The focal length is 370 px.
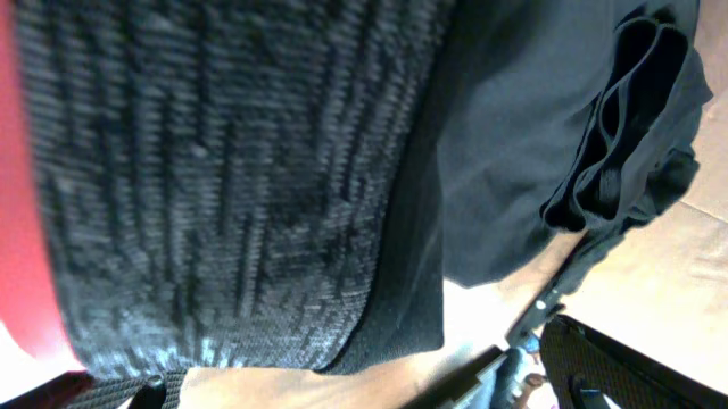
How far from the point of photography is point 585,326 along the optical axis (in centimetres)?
8.1

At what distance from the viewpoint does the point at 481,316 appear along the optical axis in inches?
15.26

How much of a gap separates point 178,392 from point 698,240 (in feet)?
2.933

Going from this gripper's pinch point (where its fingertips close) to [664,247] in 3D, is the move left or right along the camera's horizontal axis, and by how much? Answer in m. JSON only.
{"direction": "right", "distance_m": 0.583}

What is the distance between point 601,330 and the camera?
30.48 inches

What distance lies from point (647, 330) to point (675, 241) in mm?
186

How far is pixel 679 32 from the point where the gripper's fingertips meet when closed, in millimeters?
225

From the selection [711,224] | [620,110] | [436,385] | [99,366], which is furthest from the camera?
[711,224]

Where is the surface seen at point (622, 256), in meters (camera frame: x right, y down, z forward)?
(0.525, 0.105, 0.751)

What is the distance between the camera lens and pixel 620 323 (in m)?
0.757

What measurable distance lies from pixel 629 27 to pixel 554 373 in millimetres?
174

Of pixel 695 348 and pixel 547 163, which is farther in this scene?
pixel 695 348

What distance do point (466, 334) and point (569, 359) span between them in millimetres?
329

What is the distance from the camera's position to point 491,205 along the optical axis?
0.168 metres

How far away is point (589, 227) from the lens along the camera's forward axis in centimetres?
22.2

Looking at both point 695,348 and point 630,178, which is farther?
point 695,348

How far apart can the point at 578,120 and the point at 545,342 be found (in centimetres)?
12.3

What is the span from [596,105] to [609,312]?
758mm

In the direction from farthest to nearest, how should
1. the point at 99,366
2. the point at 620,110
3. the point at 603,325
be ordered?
1. the point at 603,325
2. the point at 620,110
3. the point at 99,366

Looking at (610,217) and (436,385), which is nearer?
(610,217)

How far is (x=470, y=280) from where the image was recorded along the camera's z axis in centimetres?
17.4

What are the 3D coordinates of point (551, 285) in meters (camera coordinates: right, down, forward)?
(0.288, 0.126, 0.574)

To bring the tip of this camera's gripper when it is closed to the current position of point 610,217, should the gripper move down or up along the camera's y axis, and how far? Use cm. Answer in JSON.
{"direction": "up", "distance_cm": 2.6}

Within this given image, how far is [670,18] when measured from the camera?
0.206 metres

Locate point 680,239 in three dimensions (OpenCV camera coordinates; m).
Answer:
(0.601, 0.066, 0.699)

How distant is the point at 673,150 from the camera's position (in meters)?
0.546

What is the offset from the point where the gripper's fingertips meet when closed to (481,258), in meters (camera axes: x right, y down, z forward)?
(0.056, -0.008, 0.080)
